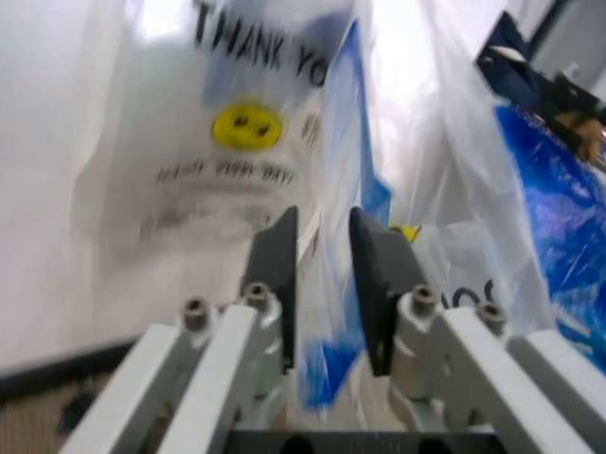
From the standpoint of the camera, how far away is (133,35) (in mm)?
259

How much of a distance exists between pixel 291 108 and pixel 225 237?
187mm

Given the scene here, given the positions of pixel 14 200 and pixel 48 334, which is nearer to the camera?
pixel 14 200

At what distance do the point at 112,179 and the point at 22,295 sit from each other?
162 millimetres

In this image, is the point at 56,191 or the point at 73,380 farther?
the point at 73,380

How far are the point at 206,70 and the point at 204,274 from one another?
0.913 feet

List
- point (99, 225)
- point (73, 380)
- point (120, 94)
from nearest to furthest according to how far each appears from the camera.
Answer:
point (120, 94)
point (99, 225)
point (73, 380)

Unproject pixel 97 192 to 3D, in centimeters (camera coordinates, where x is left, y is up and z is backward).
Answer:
(21.9, 3.0, -32.5)

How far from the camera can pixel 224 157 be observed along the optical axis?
1.302 feet

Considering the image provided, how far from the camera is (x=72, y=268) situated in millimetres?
369

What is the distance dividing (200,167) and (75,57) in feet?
0.479

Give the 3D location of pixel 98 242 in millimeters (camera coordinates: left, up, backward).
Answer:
(244, -11, -363)

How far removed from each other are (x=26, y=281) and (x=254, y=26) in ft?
1.102

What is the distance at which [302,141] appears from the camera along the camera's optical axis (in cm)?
46.2

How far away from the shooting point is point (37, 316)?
378mm

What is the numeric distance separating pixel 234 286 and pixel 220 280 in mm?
36

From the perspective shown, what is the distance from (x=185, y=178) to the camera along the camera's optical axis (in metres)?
0.375

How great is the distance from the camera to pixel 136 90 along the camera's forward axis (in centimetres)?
28.5

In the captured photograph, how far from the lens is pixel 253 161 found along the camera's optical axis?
1.413ft

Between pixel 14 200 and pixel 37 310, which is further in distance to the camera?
pixel 37 310

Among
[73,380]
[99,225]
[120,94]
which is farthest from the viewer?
[73,380]

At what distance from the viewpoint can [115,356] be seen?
47.8cm

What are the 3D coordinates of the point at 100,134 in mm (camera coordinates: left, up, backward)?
(194, 69, -293)
